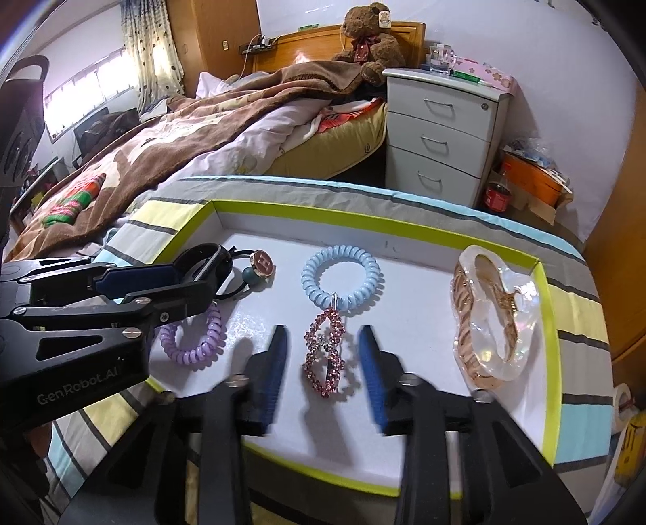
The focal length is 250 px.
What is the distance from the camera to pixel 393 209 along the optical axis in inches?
8.70

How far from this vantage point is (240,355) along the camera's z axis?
14.3 centimetres

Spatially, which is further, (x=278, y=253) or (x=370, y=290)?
(x=278, y=253)

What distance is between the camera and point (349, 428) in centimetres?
11.2

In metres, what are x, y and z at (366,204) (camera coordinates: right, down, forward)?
(0.043, -0.064, 0.228)

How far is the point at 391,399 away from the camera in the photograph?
0.073 metres

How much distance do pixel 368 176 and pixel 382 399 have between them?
3.652ft

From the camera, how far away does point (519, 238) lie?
0.186 m

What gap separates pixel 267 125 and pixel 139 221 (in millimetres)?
444

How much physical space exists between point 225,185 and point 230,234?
0.108 meters

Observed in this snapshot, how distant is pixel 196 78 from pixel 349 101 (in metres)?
1.747

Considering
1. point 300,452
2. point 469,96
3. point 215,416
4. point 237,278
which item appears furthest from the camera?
point 469,96

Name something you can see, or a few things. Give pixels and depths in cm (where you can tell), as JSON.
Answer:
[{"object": "black band", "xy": [202, 258]}, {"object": "purple coil hair tie", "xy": [190, 343]}, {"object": "blue coil tie", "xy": [341, 278]}, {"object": "pink rhinestone clip", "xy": [327, 355], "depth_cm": 13.4}]

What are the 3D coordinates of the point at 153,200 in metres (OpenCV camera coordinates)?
(-0.252, -0.107, 0.301)

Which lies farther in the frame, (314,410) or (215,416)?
(314,410)

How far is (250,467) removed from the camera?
0.329 ft

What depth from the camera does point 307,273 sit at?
0.172 m

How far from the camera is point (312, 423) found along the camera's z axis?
0.115 m
